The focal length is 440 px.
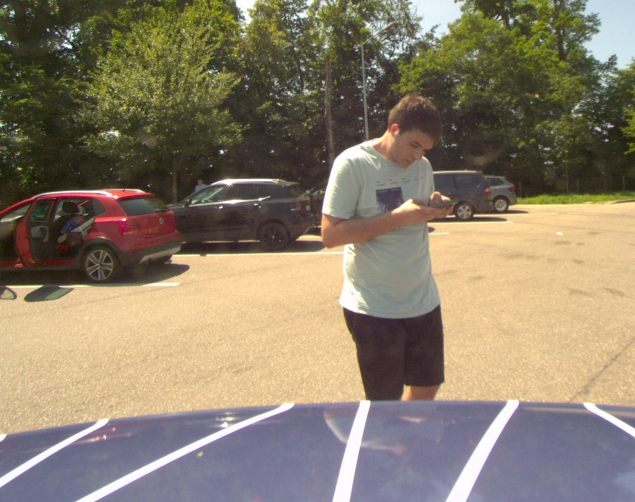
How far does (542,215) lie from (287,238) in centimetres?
1111

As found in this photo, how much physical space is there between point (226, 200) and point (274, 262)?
189cm

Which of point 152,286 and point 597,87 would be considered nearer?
point 152,286

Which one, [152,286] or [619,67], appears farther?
[619,67]

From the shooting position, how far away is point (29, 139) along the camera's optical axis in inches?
875

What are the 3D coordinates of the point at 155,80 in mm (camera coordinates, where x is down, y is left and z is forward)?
(-6551, 6105, 16760)

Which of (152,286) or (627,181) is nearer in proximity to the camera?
(152,286)

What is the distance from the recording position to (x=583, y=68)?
30251mm

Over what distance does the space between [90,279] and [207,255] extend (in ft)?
10.8

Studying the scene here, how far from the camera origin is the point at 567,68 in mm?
27111

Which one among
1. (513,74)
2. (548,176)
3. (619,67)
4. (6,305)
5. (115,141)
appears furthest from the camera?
(619,67)

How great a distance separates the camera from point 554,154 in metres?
26.2

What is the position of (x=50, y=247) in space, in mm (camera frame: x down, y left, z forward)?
(-130, 4313, 7811)

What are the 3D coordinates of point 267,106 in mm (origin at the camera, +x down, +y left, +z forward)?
(-7461, 2465, 22025)

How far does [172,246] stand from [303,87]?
23311 millimetres

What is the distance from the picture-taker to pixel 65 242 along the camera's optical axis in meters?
7.64

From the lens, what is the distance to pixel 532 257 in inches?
324

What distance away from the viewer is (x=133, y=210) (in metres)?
7.76

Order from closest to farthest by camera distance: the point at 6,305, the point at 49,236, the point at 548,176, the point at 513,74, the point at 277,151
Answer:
the point at 6,305 → the point at 49,236 → the point at 277,151 → the point at 513,74 → the point at 548,176

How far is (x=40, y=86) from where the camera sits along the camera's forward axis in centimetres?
2082

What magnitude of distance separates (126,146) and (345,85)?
1586 cm

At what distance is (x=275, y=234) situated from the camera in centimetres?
969

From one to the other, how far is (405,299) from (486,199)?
44.3ft
